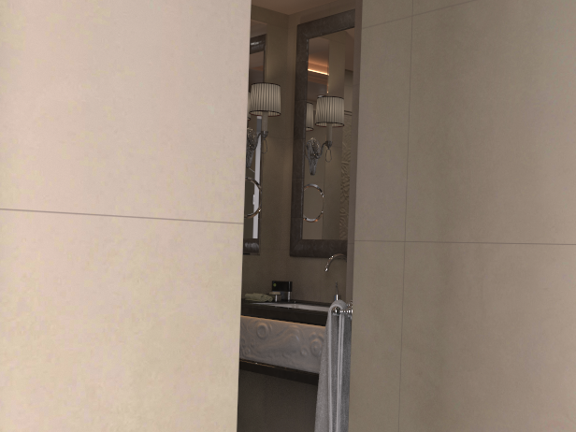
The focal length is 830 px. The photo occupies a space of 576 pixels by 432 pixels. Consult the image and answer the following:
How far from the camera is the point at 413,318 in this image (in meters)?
2.27

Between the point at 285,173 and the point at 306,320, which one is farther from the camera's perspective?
the point at 285,173

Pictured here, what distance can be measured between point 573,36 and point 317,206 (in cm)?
269

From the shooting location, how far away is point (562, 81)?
76.9 inches

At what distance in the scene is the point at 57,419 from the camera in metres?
1.03

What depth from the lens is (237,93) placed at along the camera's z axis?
3.97 ft

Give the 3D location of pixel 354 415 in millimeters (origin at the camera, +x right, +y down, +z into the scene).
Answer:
(198, 591, 2427)

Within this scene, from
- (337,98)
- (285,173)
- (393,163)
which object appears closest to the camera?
(393,163)

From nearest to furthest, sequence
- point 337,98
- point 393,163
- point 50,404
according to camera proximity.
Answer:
point 50,404, point 393,163, point 337,98

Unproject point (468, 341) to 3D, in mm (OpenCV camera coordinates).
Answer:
(469, 326, 2119)

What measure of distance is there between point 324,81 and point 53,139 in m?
3.63

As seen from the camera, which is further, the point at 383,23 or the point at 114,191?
the point at 383,23

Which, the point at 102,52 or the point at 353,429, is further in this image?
the point at 353,429

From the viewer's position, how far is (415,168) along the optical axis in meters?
2.30

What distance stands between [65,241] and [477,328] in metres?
1.33

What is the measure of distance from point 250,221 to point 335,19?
3.92 ft

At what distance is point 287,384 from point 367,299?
7.49 ft

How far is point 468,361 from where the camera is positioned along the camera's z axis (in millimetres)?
2118

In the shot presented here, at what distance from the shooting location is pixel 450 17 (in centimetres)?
223

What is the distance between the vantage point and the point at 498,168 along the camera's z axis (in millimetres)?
2080

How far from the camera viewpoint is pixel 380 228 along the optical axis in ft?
7.84

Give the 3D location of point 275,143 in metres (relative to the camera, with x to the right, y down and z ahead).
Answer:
(-0.07, -0.41, 4.79)

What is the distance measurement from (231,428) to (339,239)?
127 inches
